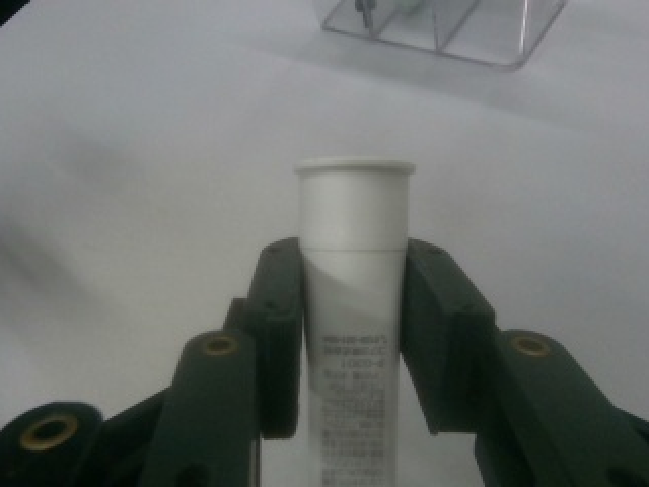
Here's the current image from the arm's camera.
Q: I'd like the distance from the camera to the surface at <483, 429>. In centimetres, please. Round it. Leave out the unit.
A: 7
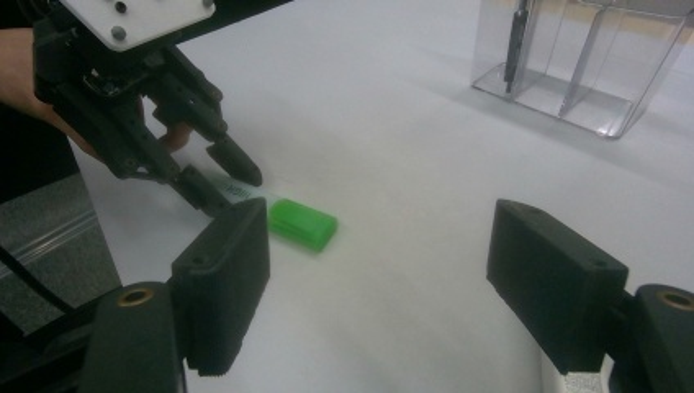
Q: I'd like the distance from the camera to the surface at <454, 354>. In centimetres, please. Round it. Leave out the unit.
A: 17
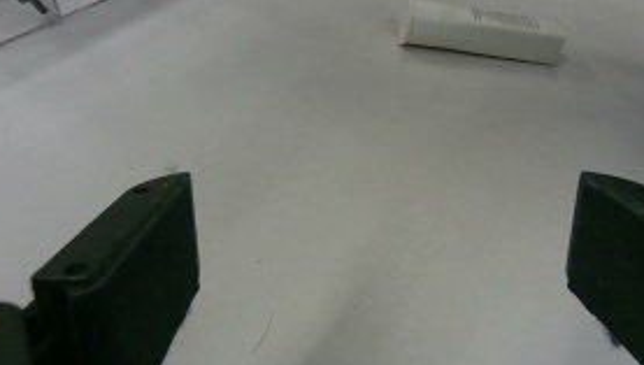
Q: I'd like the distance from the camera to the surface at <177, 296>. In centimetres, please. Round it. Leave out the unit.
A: 9
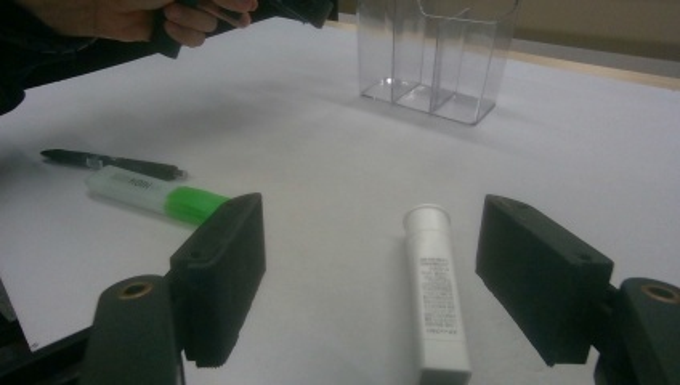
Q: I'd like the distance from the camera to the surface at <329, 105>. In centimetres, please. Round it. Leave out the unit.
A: 36
